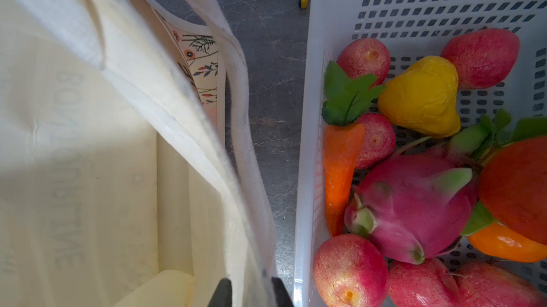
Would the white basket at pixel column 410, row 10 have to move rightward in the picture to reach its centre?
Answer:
no
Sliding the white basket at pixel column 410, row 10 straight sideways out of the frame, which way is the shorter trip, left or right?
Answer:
right
